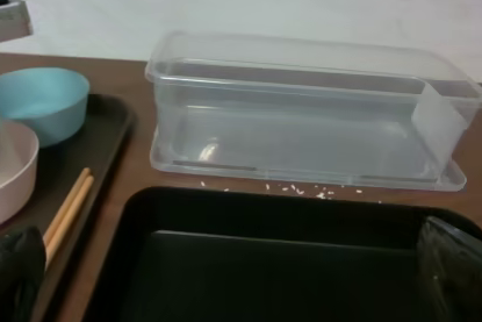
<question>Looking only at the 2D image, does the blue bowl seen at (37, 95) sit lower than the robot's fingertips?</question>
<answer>No.</answer>
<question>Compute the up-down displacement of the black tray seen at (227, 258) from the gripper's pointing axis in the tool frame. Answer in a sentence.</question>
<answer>In the wrist view, the vertical jog that puts the tool tip in line with the black tray seen at (227, 258) is 0.151 meters down.</answer>
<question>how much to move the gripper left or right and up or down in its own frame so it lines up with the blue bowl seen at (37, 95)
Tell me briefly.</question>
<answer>You'd move 0.223 meters to the left and 0.094 meters down.</answer>
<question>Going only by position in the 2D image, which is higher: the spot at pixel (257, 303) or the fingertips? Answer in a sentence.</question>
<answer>The fingertips are higher in the 2D image.</answer>
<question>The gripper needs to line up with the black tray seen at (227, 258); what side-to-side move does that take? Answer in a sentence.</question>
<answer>Centering the tool tip on the black tray seen at (227, 258) calls for a sideways translation of 0.003 meters to the right.</answer>
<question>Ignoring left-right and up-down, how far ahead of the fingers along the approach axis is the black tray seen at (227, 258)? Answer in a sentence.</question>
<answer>The gripper's remaining advance to be level with the black tray seen at (227, 258) is 0.149 meters.</answer>
